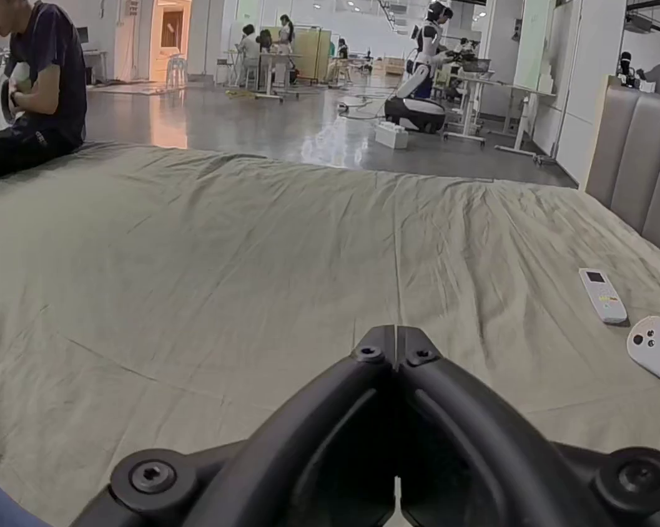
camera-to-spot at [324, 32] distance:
5729 mm
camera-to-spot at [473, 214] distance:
739 mm
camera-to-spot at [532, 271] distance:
541 mm
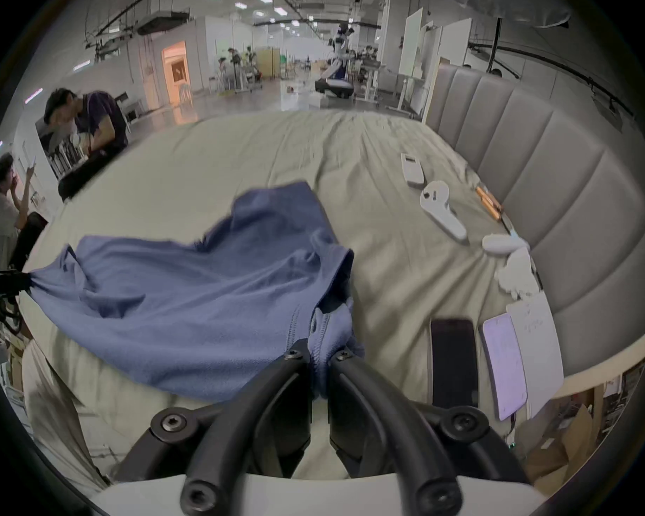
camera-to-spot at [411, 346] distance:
211 mm
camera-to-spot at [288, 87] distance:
3455 mm
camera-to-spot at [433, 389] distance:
174 mm
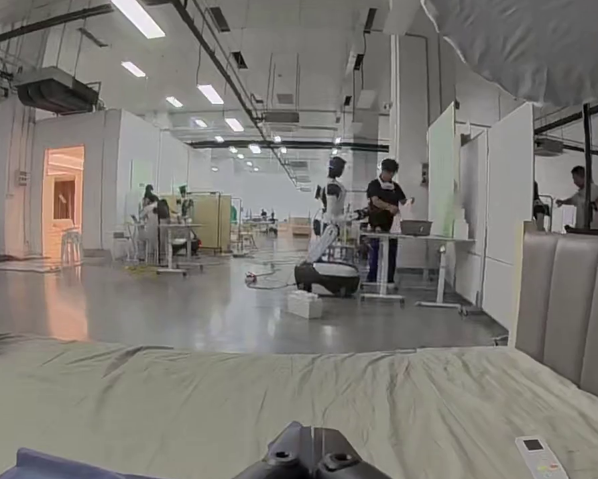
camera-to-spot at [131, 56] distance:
6685 mm
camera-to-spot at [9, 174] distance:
5894 mm
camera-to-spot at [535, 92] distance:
1017 mm
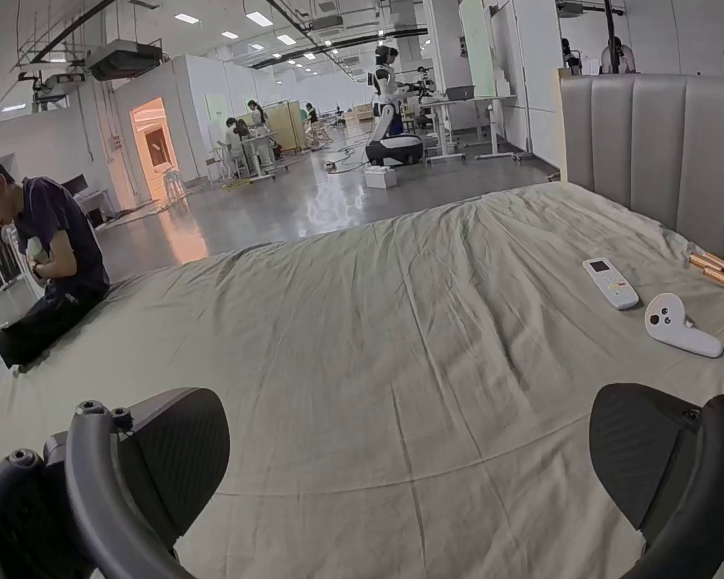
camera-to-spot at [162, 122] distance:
5762 mm
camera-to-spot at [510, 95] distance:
2818 mm
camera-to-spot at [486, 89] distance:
3084 mm
